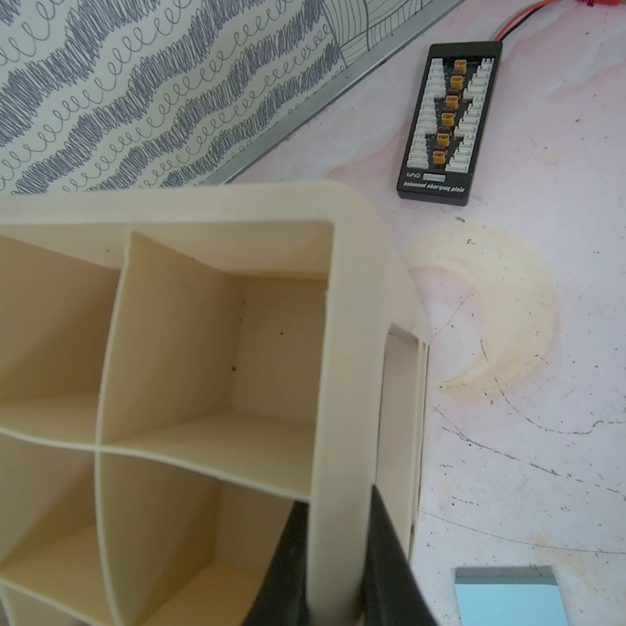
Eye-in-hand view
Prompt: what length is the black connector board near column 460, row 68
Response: Looks like 6 inches.

